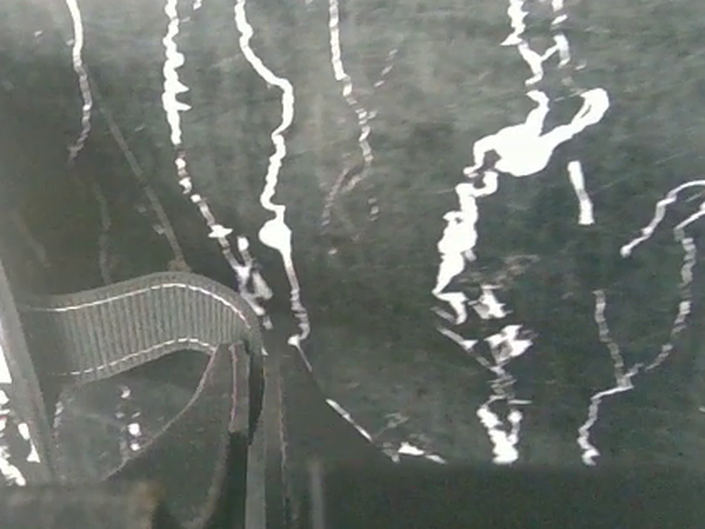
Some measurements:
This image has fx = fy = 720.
From the viewpoint of this photo, the spot at x=115, y=296 is 16.9 cm away.
The spot at x=374, y=372 lies at roughly 16.3 cm from the camera.
The range from the camera to the spot at x=490, y=224 is 13.6 cm.
The z-distance from the camera to the spot at x=667, y=344 is 13.2 cm.
Along the camera's viewing axis, the spot at x=569, y=102 is 12.1 cm out.
